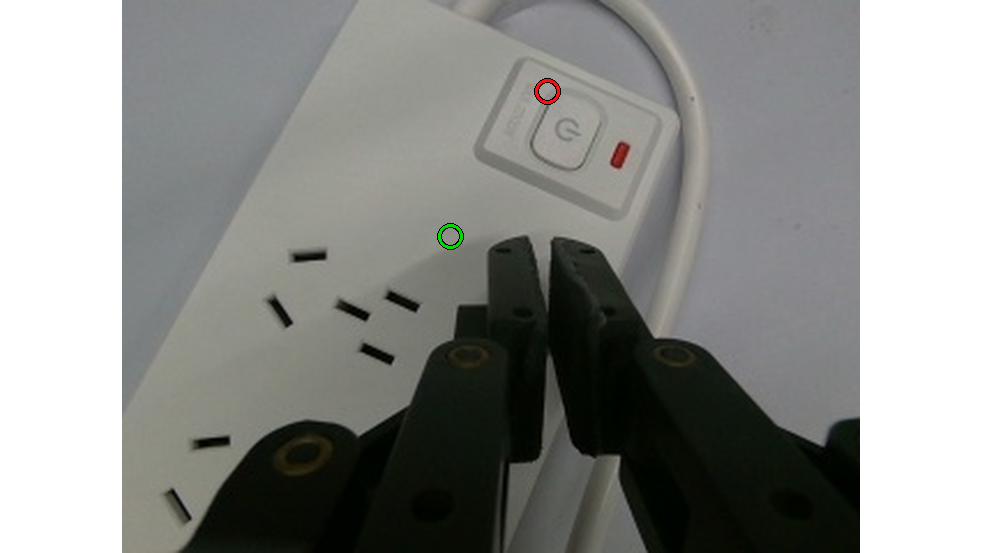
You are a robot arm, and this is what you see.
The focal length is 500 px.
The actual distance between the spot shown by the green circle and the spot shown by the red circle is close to 0.041 m.
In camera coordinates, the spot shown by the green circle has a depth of 0.114 m.
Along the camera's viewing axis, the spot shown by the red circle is 0.117 m out.
